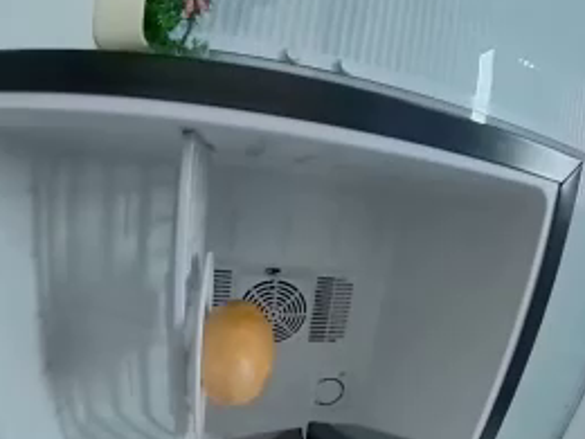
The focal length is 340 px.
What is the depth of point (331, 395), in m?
0.446
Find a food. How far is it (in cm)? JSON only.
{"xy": [239, 345], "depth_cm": 24.5}
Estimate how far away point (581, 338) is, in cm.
99.4
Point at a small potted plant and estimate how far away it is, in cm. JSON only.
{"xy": [140, 14], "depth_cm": 40.2}
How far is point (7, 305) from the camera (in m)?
0.228
